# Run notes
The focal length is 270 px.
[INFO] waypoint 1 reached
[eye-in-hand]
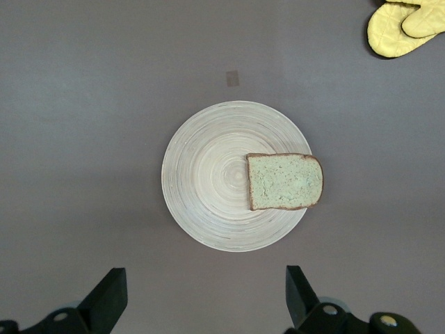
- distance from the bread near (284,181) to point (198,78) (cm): 27
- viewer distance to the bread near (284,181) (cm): 52
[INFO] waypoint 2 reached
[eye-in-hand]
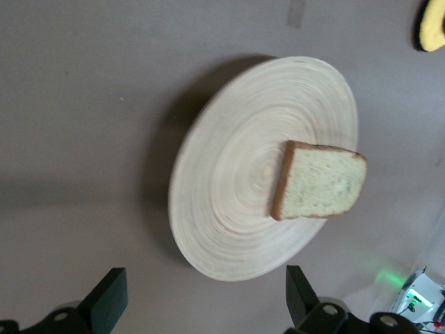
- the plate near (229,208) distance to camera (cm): 35
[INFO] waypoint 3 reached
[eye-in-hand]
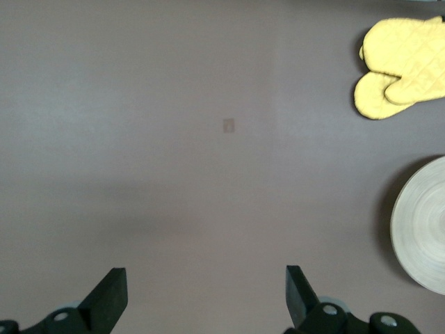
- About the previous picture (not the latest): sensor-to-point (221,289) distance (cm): 43
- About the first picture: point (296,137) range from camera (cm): 52
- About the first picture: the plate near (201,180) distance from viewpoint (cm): 56
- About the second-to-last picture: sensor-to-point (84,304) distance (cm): 12
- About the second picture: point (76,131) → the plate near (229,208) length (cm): 20
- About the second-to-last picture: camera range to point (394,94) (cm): 48
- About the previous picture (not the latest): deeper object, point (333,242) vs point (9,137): point (333,242)
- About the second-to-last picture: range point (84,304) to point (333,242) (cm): 56
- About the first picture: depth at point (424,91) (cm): 53
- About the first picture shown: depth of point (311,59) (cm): 52
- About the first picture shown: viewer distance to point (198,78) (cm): 54
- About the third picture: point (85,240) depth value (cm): 60
